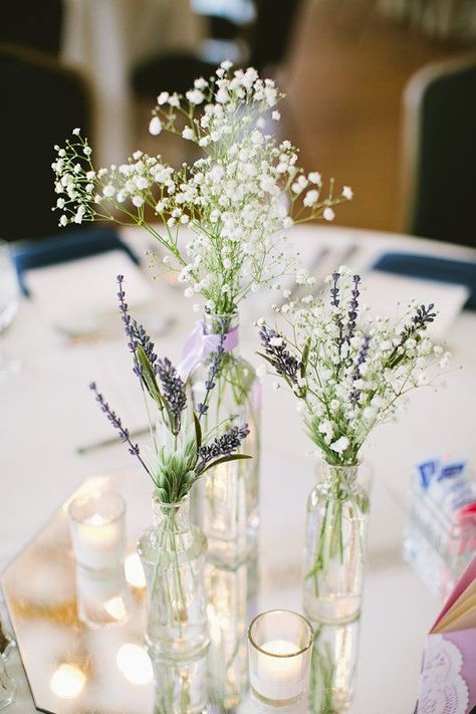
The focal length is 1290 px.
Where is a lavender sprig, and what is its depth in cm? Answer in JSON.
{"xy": [135, 332], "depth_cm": 87.9}
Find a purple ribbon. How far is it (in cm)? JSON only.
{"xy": [203, 346], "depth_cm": 100.4}
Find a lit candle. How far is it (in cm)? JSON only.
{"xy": [279, 657], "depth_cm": 91.6}
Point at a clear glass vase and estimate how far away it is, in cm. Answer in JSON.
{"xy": [232, 477], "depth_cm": 106.4}
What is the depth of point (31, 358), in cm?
137.3
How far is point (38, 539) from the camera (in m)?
1.115
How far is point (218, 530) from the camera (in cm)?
108.3
